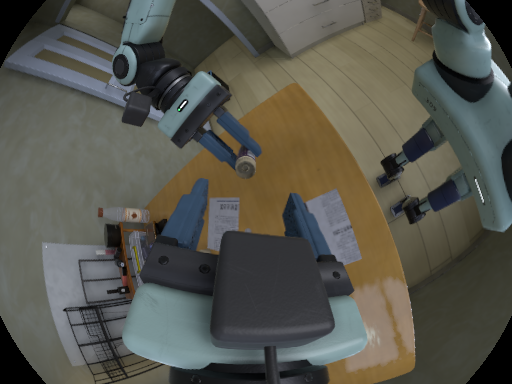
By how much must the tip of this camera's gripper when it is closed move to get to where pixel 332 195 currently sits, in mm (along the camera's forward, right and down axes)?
(145, 153, 1)

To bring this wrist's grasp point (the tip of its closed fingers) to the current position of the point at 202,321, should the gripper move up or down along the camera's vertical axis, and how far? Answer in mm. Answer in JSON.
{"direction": "down", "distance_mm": 36}

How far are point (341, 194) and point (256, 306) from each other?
0.31 meters

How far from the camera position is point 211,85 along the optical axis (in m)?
0.17

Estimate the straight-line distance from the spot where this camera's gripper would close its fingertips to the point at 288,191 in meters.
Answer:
0.21

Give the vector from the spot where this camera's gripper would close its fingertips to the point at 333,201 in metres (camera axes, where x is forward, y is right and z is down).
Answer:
(0.143, 0.154, 0.012)

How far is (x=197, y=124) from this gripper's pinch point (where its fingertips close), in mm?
116

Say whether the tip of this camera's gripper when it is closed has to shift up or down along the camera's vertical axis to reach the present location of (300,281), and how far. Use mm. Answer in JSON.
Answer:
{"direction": "down", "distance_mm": 19}

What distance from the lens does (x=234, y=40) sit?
1.85 m

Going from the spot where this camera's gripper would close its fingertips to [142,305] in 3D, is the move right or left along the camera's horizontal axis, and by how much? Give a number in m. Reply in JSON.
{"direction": "left", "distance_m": 0.031}

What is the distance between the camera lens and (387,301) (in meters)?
0.21

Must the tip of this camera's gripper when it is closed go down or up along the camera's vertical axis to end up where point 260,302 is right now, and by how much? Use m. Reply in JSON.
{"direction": "down", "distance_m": 0.020}

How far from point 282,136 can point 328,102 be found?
40.09 inches

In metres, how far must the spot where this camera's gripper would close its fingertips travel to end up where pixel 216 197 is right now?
0.31

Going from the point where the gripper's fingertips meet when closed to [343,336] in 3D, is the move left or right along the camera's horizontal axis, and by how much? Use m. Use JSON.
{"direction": "right", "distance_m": 0.041}

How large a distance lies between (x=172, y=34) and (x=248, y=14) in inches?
53.89

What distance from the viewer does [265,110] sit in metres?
0.41

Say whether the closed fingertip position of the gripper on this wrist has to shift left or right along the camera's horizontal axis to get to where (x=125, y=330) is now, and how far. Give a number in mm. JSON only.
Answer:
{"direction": "left", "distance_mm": 35}

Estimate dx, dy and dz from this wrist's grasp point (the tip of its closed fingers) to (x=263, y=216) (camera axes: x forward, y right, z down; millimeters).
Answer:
(215, 24, 48)

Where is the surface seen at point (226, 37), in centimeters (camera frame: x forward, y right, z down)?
(189.6, -46.5, -243.4)
